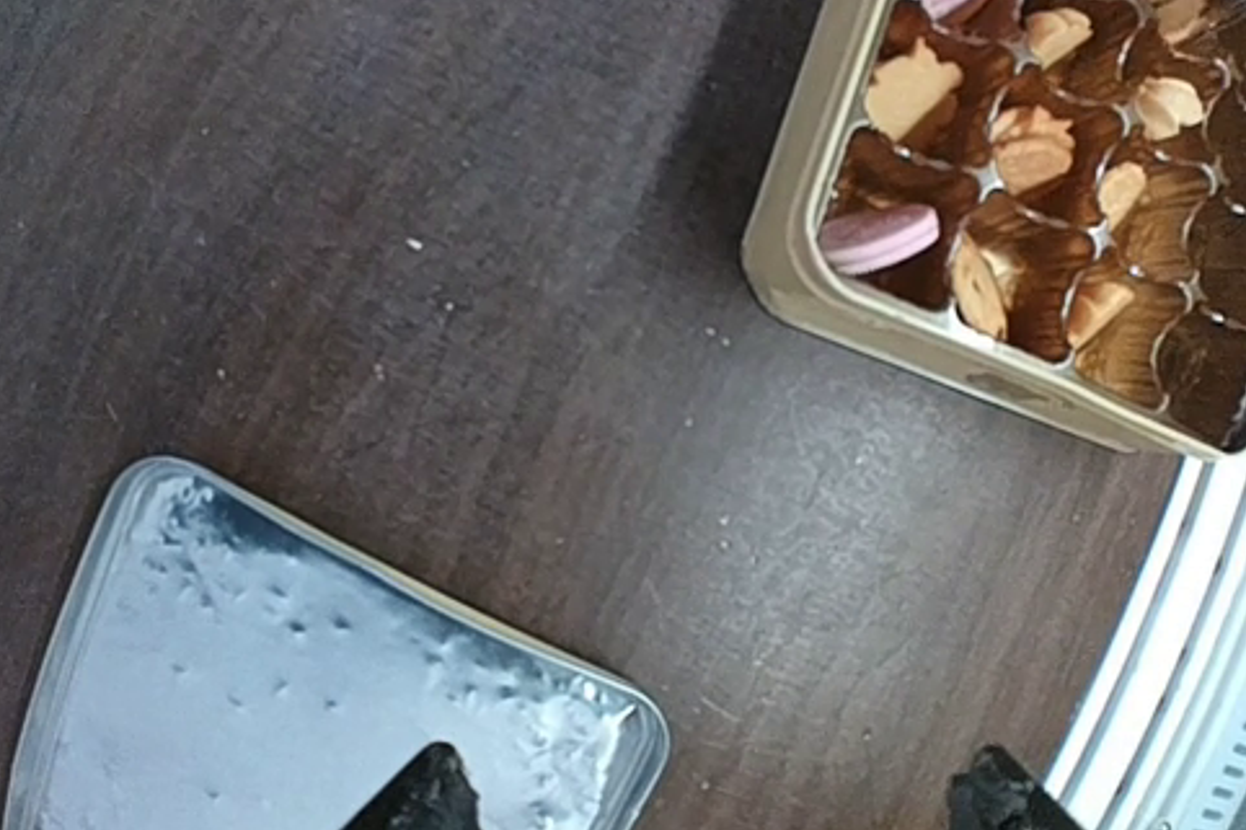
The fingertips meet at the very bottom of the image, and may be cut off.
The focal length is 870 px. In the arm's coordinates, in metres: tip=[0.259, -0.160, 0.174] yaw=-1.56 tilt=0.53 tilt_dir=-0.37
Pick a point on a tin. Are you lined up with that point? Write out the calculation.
Tin: at (968, 358)
Going straight down, the gripper lands at: (597, 551)
Offset right in the picture ≈ 0.101 m
Offset up in the picture ≈ 0.058 m
Picture right, in the arm's axes = (cos(yaw), sin(yaw)) = (cos(-1.56), sin(-1.56)) = (0.011, -1.000)
Picture up, in the arm's axes = (-sin(yaw), cos(yaw)) = (1.000, 0.011)
Move = offset right * picture right + offset up * picture up = 0.101 * (0.011, -1.000) + 0.058 * (1.000, 0.011) = (0.059, -0.100) m
New position = tip + move = (0.259, -0.160) + (0.059, -0.100) = (0.318, -0.260) m
Length of the move = sqrt(0.059^2 + (-0.100)^2) = 0.116 m
Lined up (within 0.02 m)? 0.116 >= 0.02, so no
